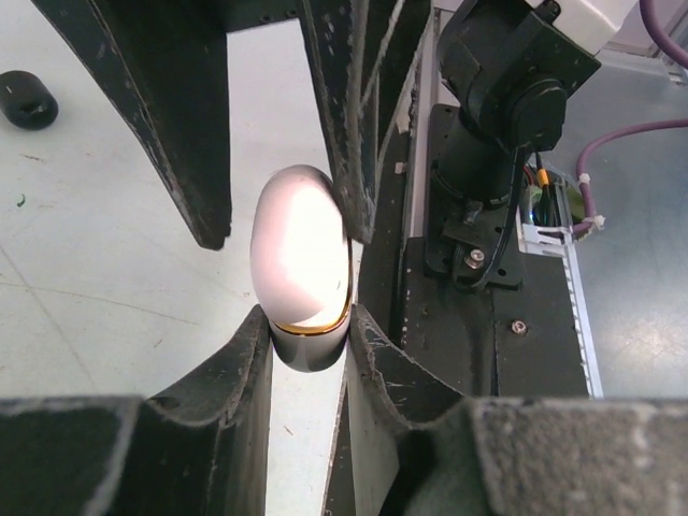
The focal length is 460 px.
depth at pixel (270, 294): 110 millimetres
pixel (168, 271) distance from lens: 307 millimetres
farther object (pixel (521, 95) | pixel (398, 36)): Pixel (521, 95)
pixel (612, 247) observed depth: 374 millimetres
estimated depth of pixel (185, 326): 285 millimetres
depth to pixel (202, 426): 48 millimetres
